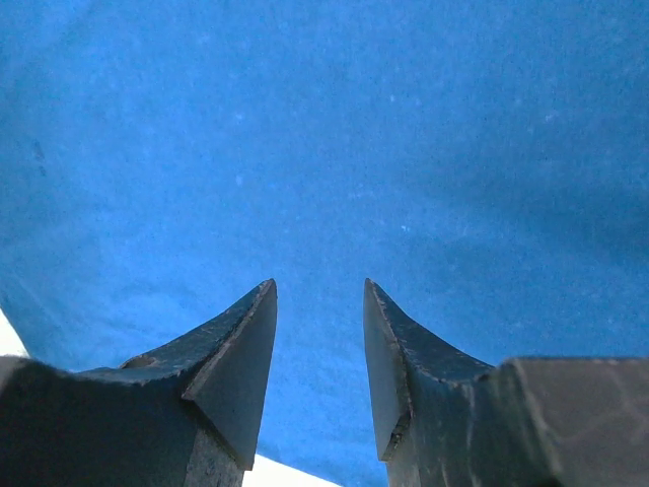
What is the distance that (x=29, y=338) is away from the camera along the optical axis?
42.8 centimetres

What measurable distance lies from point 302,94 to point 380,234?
0.278ft

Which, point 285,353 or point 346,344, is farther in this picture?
point 285,353

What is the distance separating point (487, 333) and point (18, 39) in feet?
1.189

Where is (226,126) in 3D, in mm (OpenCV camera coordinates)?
(-62, -67, 233)

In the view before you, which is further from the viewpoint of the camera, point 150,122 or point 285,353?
point 285,353

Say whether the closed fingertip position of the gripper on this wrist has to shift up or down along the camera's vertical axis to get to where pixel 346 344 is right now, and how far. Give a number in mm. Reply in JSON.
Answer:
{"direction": "down", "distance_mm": 47}

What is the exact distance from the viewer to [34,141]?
30.7cm

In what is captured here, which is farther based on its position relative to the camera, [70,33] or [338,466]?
[338,466]

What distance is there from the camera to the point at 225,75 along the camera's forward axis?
22.0 cm

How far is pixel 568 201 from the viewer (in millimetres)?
176

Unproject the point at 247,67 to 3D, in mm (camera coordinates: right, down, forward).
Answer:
(-45, -93, 213)

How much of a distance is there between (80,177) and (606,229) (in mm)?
341

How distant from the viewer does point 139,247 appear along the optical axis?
0.302 meters

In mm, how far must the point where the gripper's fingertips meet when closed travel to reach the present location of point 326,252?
88

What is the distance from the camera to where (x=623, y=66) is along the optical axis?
15.2 cm

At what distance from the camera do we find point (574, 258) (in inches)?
7.18

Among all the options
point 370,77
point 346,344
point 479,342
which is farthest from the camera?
point 346,344

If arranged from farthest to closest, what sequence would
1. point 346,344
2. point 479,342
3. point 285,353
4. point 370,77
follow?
point 285,353 > point 346,344 > point 479,342 > point 370,77

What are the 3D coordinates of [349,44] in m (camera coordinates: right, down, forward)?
(0.008, -0.094, 0.189)

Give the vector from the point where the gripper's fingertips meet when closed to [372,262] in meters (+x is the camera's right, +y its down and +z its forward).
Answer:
(0.028, -0.007, 0.077)

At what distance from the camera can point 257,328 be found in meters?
0.114

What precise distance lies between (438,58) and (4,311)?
1.663 feet

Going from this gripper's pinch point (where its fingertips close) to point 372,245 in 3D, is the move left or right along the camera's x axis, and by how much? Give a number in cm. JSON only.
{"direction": "right", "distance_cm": 2.8}

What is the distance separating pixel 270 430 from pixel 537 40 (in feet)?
1.018

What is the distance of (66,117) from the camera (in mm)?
284

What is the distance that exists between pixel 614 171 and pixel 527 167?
33 mm
